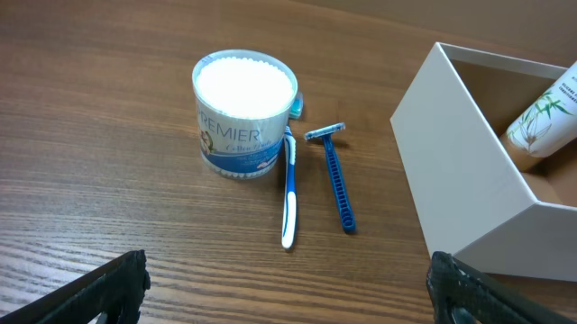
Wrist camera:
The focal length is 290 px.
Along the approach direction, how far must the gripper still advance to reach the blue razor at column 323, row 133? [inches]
8.2 inches.

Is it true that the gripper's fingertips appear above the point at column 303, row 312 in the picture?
Yes.

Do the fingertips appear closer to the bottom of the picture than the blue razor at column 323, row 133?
Yes.

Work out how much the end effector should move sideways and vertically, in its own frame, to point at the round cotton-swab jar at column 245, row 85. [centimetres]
Left 3.3 centimetres and up 2.8 centimetres.

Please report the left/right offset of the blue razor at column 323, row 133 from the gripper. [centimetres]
Right 3.4 centimetres.

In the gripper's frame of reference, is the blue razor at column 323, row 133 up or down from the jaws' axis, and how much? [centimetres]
Down 3.2 centimetres.

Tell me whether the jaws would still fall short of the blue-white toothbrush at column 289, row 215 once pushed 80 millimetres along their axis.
Yes.

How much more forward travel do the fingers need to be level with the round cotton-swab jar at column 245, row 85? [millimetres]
154 millimetres.

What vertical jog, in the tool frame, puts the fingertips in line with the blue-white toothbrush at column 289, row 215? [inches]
Down 2.7 inches.

